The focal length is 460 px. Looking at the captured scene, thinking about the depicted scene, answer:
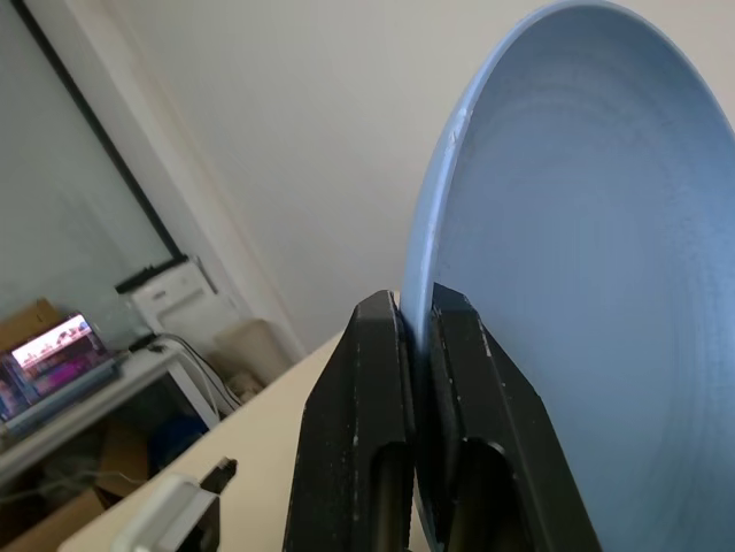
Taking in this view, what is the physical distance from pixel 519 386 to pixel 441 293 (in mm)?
23

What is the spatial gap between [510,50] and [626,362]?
111 mm

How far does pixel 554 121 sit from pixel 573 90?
0.043 ft

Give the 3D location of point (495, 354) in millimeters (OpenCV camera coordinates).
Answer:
(21, 12, 70)

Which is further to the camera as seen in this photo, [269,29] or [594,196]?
[269,29]

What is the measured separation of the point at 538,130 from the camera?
133 millimetres

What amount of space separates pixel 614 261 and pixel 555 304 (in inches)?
1.56

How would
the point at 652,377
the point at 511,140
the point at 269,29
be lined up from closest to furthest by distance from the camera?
1. the point at 511,140
2. the point at 652,377
3. the point at 269,29

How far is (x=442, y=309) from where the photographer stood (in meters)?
0.078

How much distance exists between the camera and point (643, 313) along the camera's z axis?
0.534 feet

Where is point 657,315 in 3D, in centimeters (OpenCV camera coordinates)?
(11.0, 1.5, 16.6)

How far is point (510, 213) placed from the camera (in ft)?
0.417

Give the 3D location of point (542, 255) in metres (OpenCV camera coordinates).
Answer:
(0.053, -0.006, 0.133)

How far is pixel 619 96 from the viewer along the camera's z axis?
0.151 metres

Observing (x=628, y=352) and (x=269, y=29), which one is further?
(x=269, y=29)

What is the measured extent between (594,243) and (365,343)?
112 mm

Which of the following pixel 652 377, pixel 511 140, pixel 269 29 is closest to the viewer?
pixel 511 140

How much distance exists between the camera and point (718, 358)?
0.172m

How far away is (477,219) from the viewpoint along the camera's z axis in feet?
0.393

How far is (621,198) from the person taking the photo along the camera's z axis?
0.524 feet

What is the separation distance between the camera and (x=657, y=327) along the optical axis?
166 mm

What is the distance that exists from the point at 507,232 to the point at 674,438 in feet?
0.348

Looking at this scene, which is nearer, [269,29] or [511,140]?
[511,140]
